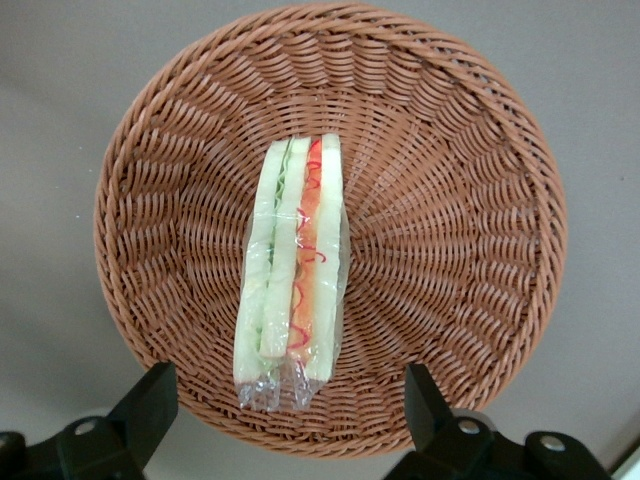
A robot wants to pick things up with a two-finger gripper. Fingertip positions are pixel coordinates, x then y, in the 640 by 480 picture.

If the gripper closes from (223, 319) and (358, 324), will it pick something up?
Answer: Yes

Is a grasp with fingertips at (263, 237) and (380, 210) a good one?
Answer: No

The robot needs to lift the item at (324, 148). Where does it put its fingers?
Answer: [[213, 307], [376, 281]]

